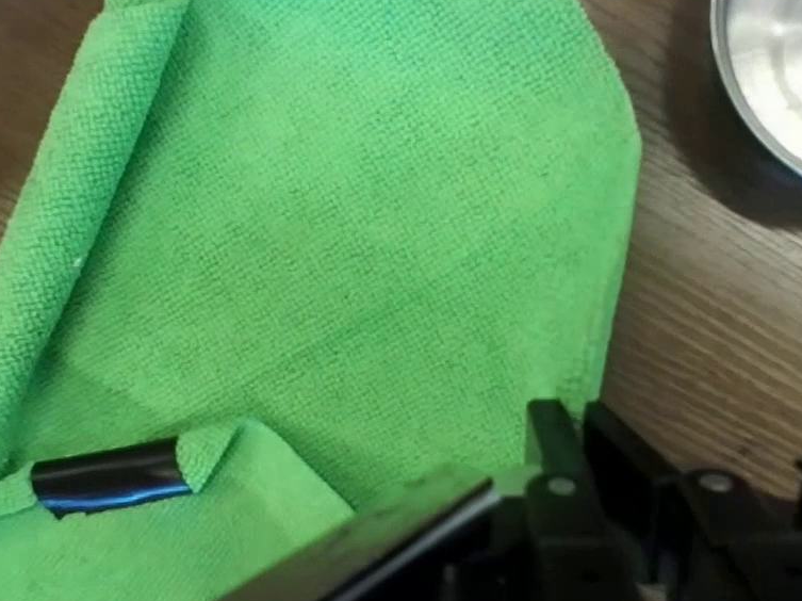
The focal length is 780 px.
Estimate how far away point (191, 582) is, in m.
0.228
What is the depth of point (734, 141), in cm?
23.0
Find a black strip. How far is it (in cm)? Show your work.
Pixel: (111, 475)
Endpoints: (34, 493), (179, 467)
Span in the image = sqrt((179 - 34)**2 + (493 - 467)**2) = 147 px
Actual span ~ 4.4 cm
Depth = focal length * actual span / span in the image = 780 * 4.4 / 147 = 23.3 cm
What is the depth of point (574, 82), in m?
0.219
